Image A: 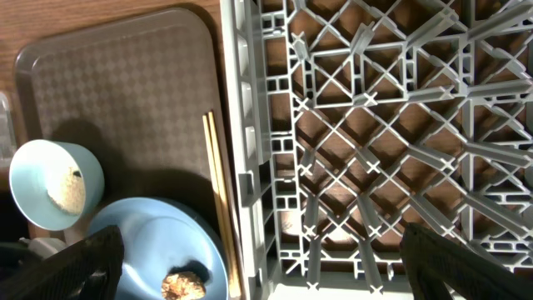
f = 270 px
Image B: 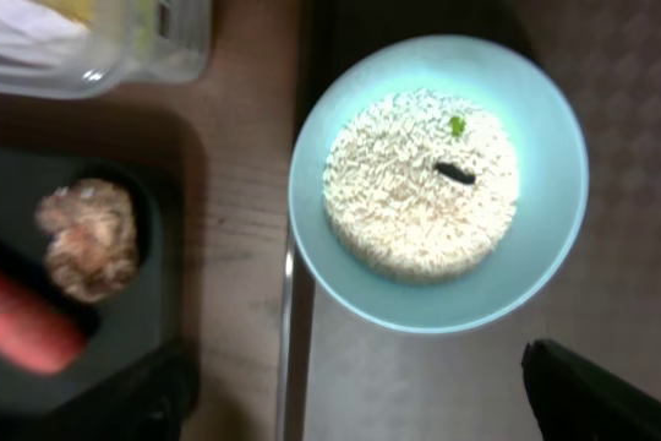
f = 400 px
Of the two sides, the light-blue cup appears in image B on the right.
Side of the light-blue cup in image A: left.
